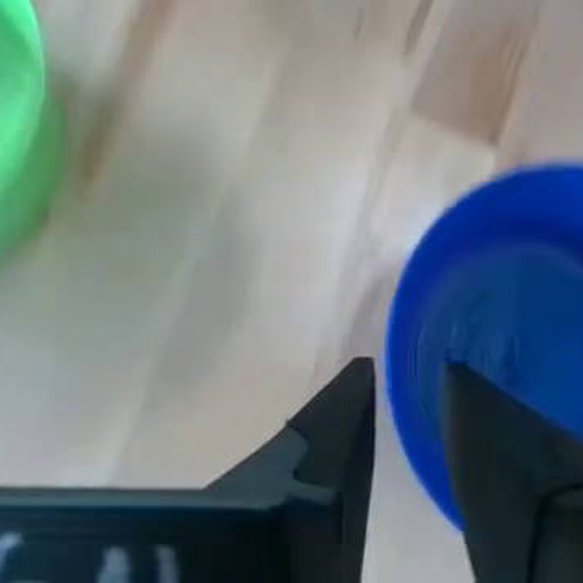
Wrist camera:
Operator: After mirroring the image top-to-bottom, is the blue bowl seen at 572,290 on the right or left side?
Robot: right
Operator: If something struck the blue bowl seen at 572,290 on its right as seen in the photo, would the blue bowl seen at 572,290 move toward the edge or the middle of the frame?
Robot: the middle
